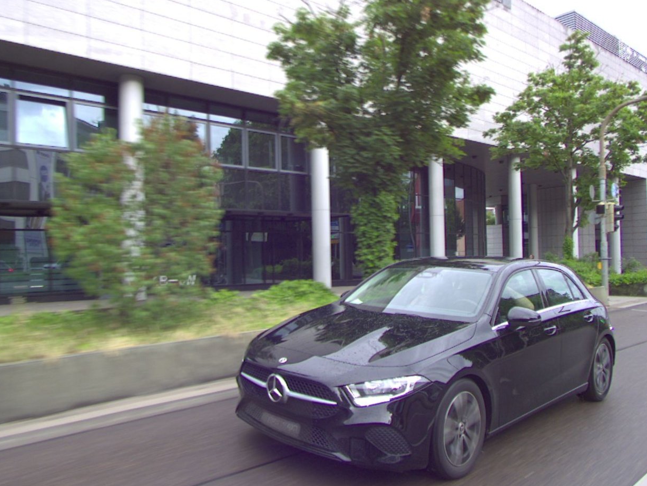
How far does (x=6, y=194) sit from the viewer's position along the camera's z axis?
1290 centimetres

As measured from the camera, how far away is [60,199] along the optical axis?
738cm

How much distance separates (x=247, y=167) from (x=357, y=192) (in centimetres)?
567

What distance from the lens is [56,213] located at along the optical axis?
7024mm

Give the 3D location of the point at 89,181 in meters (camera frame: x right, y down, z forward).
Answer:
(-3.49, -0.89, 7.53)

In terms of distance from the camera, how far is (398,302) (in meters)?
5.78

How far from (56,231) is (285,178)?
13334mm

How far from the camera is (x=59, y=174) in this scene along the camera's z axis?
7.46m

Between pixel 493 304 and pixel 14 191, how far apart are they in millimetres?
12967

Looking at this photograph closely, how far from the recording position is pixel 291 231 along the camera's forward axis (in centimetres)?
2261

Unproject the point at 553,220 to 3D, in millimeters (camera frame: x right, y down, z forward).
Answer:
(20159, -1926, 48166)

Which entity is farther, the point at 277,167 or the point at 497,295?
the point at 277,167

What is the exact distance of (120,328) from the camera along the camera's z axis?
23.9 feet

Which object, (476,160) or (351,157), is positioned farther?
(476,160)

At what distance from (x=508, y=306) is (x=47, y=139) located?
44.0 ft

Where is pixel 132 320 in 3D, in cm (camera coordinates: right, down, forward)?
(-270, 105, 718)

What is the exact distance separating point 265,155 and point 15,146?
1061 cm

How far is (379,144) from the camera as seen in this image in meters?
11.6

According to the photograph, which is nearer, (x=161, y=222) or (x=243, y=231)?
(x=161, y=222)

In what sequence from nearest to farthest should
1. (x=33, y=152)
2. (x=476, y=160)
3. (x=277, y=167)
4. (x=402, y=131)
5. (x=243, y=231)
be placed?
(x=402, y=131) → (x=33, y=152) → (x=277, y=167) → (x=243, y=231) → (x=476, y=160)

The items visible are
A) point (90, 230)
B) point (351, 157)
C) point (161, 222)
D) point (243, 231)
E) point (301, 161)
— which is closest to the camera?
point (90, 230)

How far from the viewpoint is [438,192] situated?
81.2 feet

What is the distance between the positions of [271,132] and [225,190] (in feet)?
9.66
